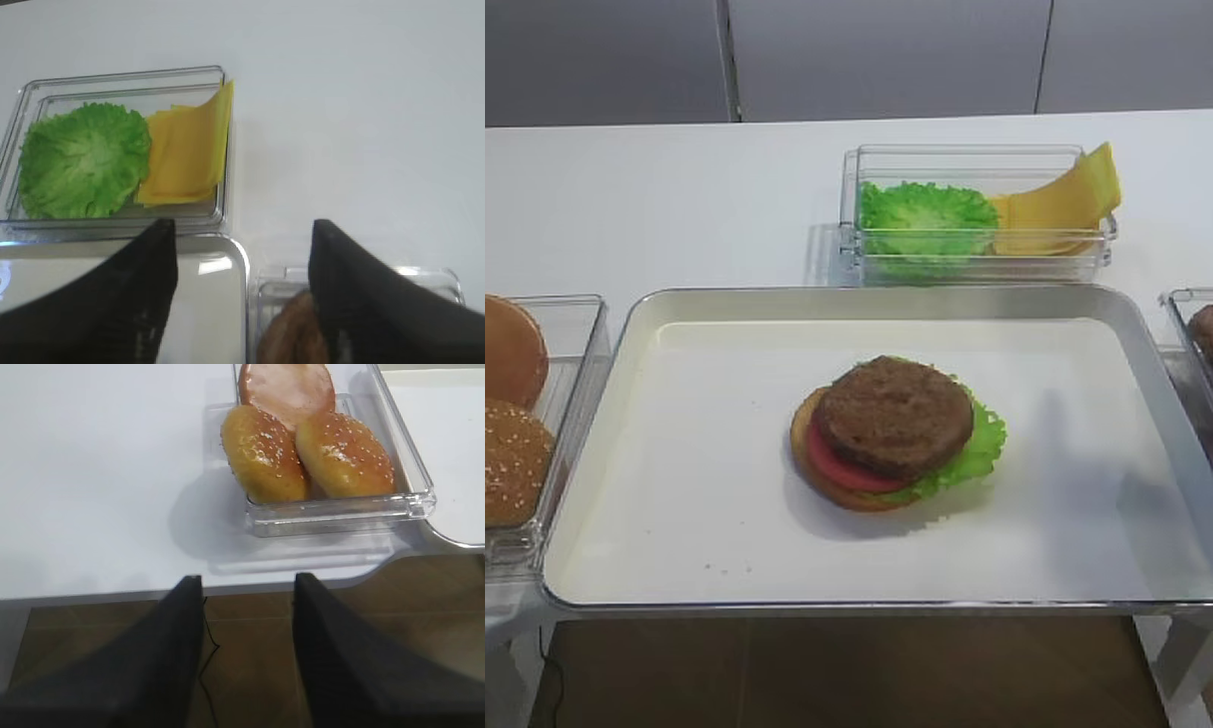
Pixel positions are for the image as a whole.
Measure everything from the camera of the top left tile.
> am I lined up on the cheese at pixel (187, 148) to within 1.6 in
no
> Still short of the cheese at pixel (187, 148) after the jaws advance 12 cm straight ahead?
yes
